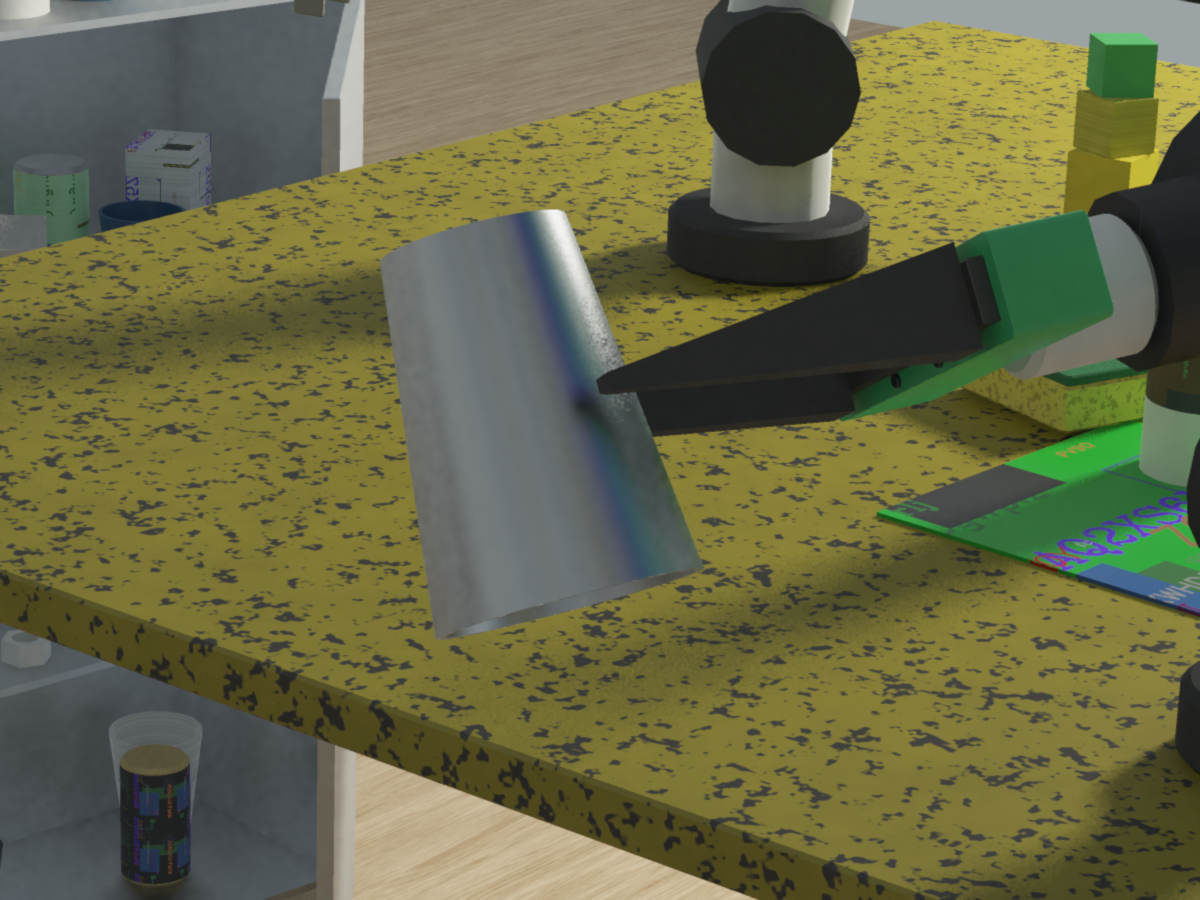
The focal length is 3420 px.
Could you estimate how much farther the block @ column 1121, row 65 is from the camera than point column 1190, row 707? Use a full sentence. Answer: From the camera, the block @ column 1121, row 65 is more distant than point column 1190, row 707 by 2.4 feet.
Can you tell if the cube @ column 1115, row 125 is closer to the camera than the cup @ column 522, row 430? Reply YES or NO. Answer: NO
How far does point column 527, row 166 lie from the point of view of this shot? Use a full sentence. Answer: From the viewpoint of this photo, point column 527, row 166 is 7.9 feet away.
How much further from the lens than point column 979, row 554 is point column 839, row 249? Use a full sentence. Answer: The depth offset of point column 839, row 249 relative to point column 979, row 554 is 1.5 feet.
Distance of point column 1190, row 707 relative to the cup @ column 522, row 430? Use a full sentence. Answer: The distance separating the cup @ column 522, row 430 and point column 1190, row 707 is roughly 1.7 feet.
Depth check: which is nearer the camera, point column 782, row 128 or point column 303, row 671? Use a full sentence. Answer: For point column 782, row 128 versus point column 303, row 671, closer to the camera is point column 303, row 671.
How far is point column 810, row 118 from me, looking through this camera? Use a full sentence. Answer: Looking through the camera, point column 810, row 118 is about 6.9 feet away.
Give me the direct distance from point column 810, row 118 to the block @ column 1121, row 65. Use a full sentence. Answer: distance from point column 810, row 118 to the block @ column 1121, row 65 is roughly 0.7 feet
